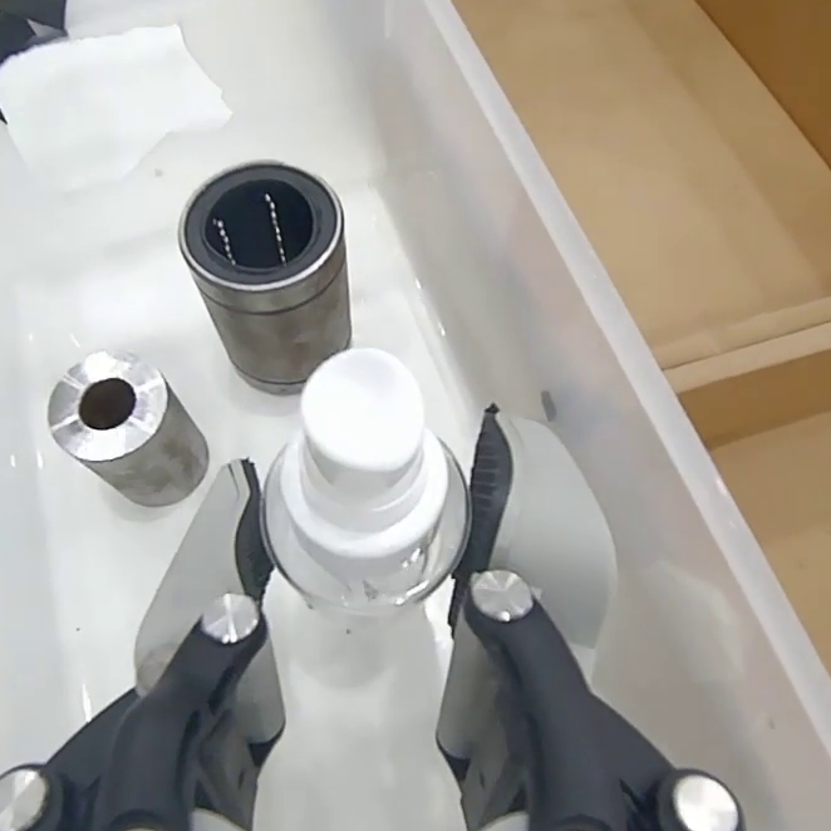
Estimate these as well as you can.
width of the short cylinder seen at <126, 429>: 35 millimetres
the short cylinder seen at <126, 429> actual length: 58 millimetres
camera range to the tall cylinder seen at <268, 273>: 178 millimetres
